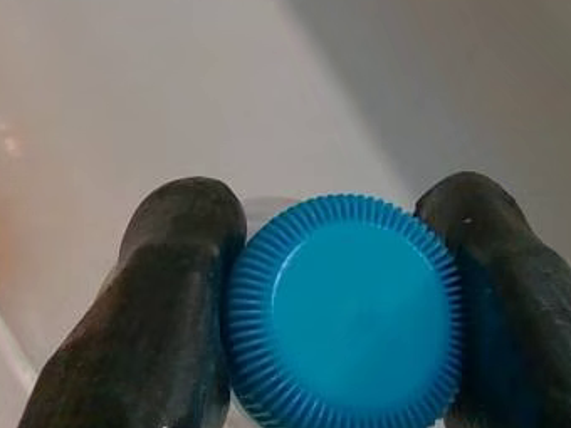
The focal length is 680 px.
**Which is closest to the camera between the point at (x=192, y=39) and the blue ribbed cap at (x=346, y=319)?**
The blue ribbed cap at (x=346, y=319), by the look of it.

**Find the depth of the point at (x=56, y=222). Measure in cm.**
28.5 cm or so.

**I want to know how far the point at (x=42, y=182) is from the camera. Measure in cm.**
28.3 cm, roughly.

**Let me know the depth of the point at (x=377, y=200). Measure in cm.**
The camera is 8.2 cm from the point at (x=377, y=200).

**So how far away from us is the point at (x=308, y=360) in this picture, in cm?**
It's roughly 7.5 cm from the lens.

**Tell me the distance between the camera and the point at (x=439, y=319). Measure in cm.**
Maybe 7.7 cm.

